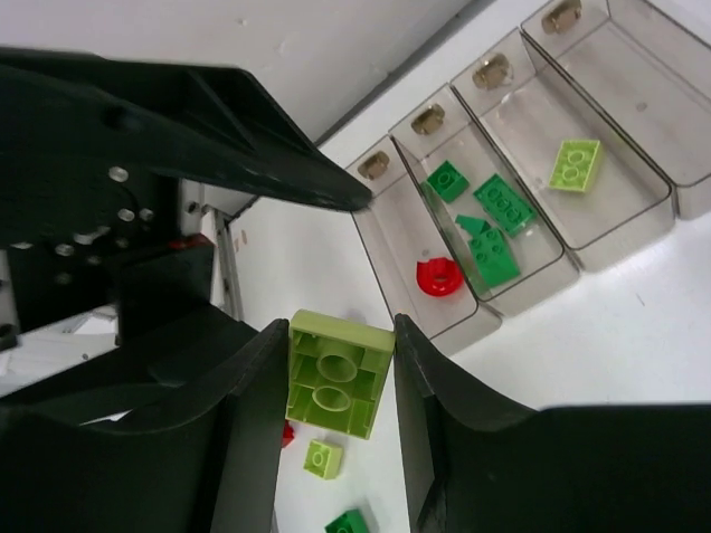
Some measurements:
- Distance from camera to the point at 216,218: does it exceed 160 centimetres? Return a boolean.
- false
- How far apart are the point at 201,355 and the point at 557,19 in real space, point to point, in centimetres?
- ~44.1 centimetres
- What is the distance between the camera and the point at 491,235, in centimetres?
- ~41.1 centimetres
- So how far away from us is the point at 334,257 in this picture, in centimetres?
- ~55.4 centimetres
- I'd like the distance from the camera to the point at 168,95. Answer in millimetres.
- ~155 millimetres
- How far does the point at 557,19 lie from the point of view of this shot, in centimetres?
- ~41.9 centimetres
